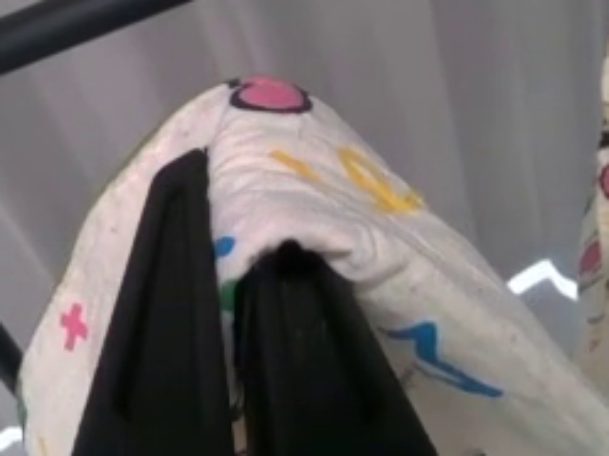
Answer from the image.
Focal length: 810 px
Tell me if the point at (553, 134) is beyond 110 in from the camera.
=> no
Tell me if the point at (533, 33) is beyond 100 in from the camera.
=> no
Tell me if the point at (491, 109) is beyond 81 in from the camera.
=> no
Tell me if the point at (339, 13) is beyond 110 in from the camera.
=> no
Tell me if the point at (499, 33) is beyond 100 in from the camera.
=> no
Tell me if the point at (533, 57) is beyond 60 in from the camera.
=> no
